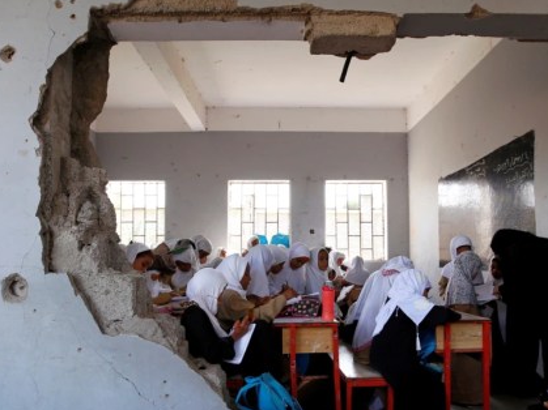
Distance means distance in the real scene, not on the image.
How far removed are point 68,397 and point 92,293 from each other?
1.69ft

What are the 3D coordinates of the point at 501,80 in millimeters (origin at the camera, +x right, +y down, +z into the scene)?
(2407, -1321, 6750)

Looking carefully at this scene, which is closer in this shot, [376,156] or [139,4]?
[139,4]

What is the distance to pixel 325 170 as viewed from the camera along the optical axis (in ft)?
38.2

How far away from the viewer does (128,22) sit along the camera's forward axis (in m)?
3.36

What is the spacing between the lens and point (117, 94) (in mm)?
10749

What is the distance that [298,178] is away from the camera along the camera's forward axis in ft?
38.1

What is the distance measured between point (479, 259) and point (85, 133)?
4.16 m

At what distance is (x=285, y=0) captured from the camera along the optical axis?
329cm

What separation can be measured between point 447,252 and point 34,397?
6406 millimetres

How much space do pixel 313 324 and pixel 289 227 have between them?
23.7 feet

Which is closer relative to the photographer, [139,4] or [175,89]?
[139,4]

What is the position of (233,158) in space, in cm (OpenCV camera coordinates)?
(-73, -84, 1166)

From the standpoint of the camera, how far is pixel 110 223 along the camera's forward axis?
3.52 meters

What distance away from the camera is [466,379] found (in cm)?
545

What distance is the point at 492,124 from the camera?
23.1ft

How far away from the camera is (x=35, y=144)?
326cm

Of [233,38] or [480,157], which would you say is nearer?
[233,38]

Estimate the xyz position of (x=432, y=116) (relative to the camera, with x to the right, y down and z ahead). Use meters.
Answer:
(2.40, -1.34, 9.72)

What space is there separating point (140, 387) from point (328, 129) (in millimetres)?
8924

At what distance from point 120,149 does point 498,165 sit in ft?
23.5

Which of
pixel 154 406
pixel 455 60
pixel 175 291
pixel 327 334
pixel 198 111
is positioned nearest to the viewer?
pixel 154 406

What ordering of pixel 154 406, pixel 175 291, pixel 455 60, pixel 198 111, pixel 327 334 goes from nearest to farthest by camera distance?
pixel 154 406 < pixel 327 334 < pixel 175 291 < pixel 455 60 < pixel 198 111
